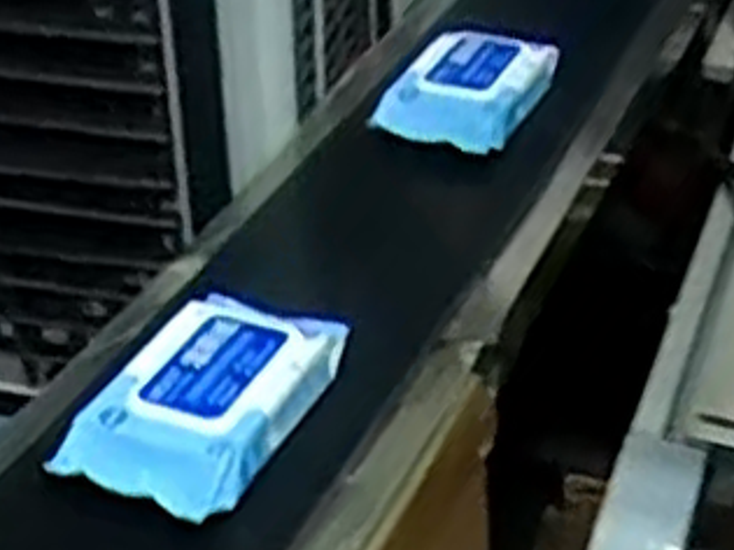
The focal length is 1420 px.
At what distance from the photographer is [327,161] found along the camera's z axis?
3.794 ft

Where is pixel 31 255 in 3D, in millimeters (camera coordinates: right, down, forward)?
(-305, -18, 1298)

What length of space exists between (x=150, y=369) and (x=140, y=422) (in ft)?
0.153

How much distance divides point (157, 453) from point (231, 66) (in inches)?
16.12

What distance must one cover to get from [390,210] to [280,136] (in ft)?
0.401

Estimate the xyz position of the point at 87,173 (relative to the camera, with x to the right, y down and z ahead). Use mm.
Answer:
(-242, -88, 1233)

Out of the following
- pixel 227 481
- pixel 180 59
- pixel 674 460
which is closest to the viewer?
pixel 674 460

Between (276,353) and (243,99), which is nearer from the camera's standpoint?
(276,353)

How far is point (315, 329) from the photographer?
0.895 meters

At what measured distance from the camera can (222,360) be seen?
33.85 inches

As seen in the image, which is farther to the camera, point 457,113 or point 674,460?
point 457,113

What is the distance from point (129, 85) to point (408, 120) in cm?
23.0

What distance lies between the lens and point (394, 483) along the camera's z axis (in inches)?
31.92

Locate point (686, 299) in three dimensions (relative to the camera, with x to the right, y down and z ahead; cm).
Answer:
(18.9, 1.4, 83.2)

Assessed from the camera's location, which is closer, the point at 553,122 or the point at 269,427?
the point at 269,427

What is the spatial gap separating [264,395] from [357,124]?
1.200 feet

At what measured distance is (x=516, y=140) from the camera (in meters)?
1.134

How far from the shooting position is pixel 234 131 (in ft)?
3.755

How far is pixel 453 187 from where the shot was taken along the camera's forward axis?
3.728ft

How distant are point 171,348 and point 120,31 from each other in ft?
1.217

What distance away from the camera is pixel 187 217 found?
120.9 centimetres

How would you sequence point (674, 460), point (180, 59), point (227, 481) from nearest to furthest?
1. point (674, 460)
2. point (227, 481)
3. point (180, 59)

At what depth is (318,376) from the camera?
2.948ft
